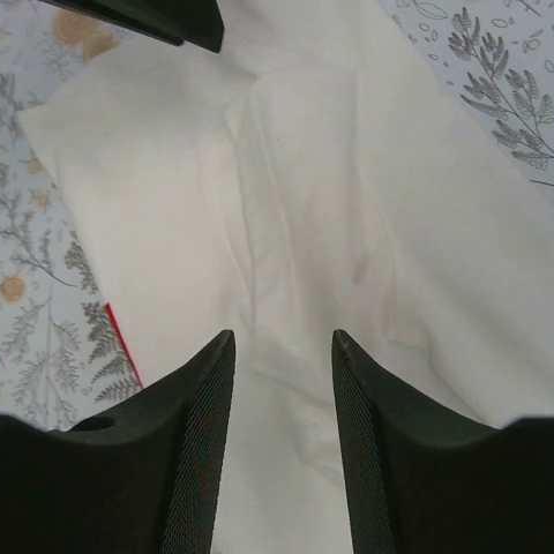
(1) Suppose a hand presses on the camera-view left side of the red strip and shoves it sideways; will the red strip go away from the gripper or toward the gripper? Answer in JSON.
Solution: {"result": "toward the gripper"}
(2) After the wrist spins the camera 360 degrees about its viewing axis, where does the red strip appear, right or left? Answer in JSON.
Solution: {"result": "left"}
